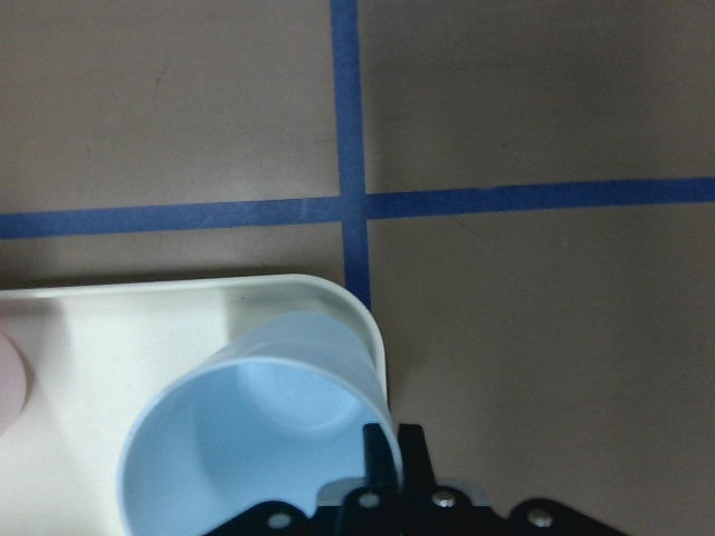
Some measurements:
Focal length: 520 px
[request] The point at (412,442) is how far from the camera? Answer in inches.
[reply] Depth: 5.7 in.
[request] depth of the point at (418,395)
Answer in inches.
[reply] Maybe 8.6 in.
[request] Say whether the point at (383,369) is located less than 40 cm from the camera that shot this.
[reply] Yes.
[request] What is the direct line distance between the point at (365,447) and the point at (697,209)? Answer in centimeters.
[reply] The distance is about 16.5 cm.
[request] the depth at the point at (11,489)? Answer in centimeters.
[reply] Estimated at 21.9 cm.
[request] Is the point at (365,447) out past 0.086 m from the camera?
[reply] Yes.
